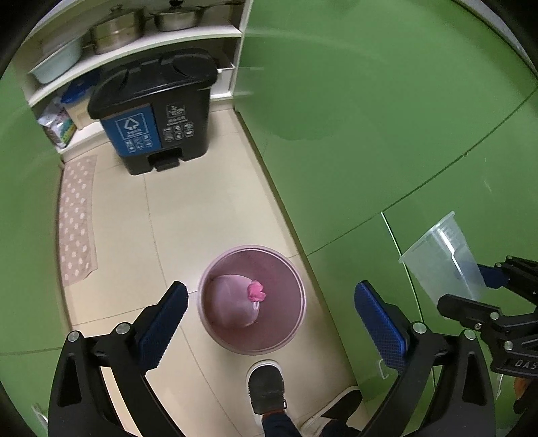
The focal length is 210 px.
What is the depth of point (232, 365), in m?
0.538
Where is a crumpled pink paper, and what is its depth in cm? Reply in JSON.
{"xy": [256, 291], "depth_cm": 53.9}
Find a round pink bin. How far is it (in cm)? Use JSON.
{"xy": [208, 269], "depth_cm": 34.6}
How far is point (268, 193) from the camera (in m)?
0.773
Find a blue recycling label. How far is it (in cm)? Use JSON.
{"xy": [133, 131], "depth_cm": 48.4}
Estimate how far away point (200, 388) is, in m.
0.483
